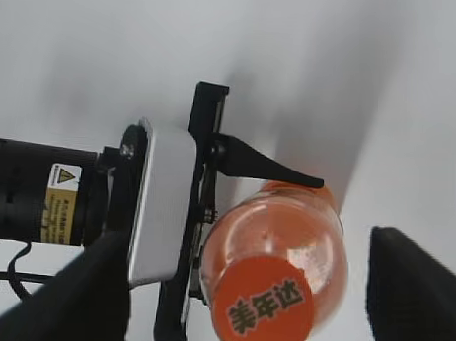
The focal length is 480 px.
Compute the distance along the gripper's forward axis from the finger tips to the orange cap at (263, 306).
0.010 meters.
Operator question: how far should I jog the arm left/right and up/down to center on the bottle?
Right: 0.007 meters, down: 0.013 meters.
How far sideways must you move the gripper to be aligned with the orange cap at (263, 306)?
Right: 0.004 meters.
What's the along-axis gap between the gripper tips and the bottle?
0.016 meters.
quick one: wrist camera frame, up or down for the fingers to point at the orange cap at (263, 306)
Down.
